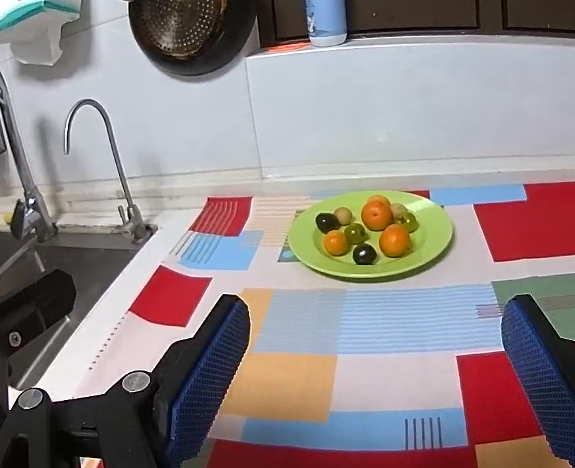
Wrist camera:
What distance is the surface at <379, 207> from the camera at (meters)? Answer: 0.526 m.
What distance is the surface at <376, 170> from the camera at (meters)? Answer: 0.610 m.
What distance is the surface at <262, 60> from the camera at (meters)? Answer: 0.563 m.
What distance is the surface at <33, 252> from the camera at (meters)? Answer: 0.723 m.
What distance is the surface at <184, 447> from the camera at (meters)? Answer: 0.075 m.
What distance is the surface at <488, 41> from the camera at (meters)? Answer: 0.482 m.
